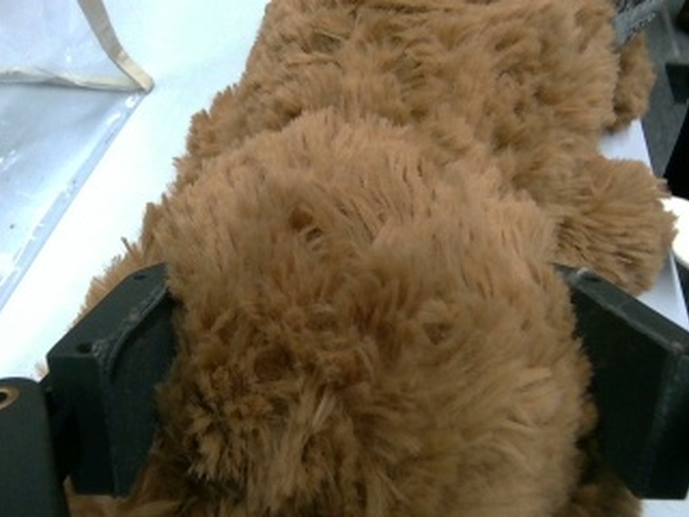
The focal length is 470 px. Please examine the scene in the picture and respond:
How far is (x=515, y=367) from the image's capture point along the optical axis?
2.96 inches

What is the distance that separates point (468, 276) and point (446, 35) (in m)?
0.09

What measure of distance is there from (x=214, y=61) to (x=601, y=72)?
237mm

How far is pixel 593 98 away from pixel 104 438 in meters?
0.18

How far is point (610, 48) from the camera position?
18.6 centimetres

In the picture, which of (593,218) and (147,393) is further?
(593,218)

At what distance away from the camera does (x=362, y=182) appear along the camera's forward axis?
86mm

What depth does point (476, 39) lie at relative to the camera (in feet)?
0.47

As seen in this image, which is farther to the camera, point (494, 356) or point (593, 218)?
point (593, 218)

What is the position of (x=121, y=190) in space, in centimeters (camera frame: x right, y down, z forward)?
(-12.4, -3.8, 25.1)

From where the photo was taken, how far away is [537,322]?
0.262 ft

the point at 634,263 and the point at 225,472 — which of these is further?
the point at 634,263

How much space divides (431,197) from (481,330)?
2.6cm

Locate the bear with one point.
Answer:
(367, 268)

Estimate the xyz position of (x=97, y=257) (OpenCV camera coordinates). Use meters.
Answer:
(-0.124, 0.000, 0.227)

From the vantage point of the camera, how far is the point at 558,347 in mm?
80

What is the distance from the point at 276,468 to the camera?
7.1 centimetres

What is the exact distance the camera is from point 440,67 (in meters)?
0.13
